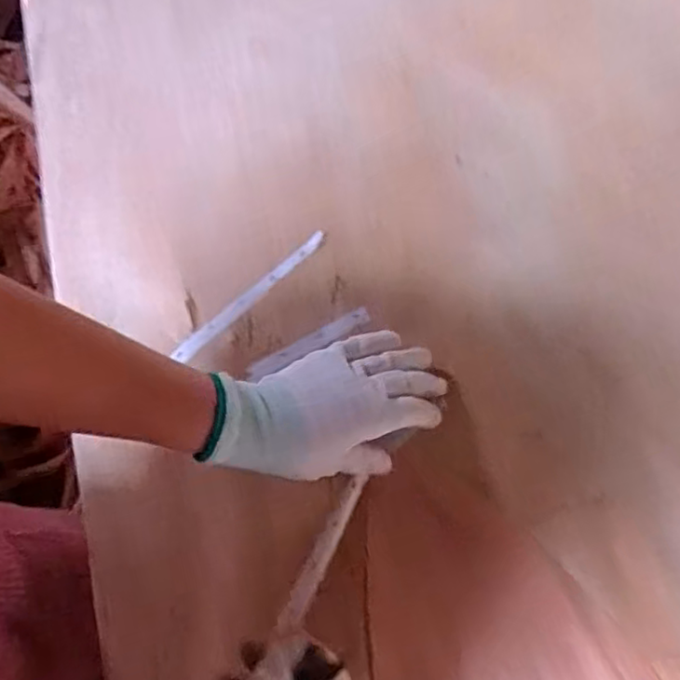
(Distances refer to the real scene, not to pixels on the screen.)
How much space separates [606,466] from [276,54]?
1.592 ft

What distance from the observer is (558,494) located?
49.5 centimetres

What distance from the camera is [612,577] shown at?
0.478 metres

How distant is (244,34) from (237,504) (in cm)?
45.1

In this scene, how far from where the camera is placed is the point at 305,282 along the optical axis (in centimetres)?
54.3

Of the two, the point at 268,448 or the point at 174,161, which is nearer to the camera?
the point at 268,448

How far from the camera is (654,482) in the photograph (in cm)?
49.8

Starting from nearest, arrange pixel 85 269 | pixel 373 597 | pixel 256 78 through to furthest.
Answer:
1. pixel 373 597
2. pixel 85 269
3. pixel 256 78

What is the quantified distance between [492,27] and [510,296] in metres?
0.264

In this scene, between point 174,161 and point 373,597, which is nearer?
point 373,597

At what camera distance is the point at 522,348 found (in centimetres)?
53.9

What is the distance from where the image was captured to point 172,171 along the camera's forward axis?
1.987 ft

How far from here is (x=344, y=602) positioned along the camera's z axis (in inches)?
18.51

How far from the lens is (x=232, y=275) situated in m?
0.560

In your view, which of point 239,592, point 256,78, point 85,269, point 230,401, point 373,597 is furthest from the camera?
point 256,78

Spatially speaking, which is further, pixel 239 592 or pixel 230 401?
pixel 239 592

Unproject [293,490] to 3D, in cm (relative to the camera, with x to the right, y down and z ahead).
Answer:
(-3.7, 12.2, 52.9)

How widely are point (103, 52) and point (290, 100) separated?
0.612ft

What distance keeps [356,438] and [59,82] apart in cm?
46.2

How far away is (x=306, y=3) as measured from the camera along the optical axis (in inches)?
25.98

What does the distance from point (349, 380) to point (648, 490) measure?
9.80 inches

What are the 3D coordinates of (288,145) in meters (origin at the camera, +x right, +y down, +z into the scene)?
(-0.048, -0.181, 0.607)

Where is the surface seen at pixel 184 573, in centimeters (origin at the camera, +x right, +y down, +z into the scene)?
(-12.2, 18.4, 51.4)
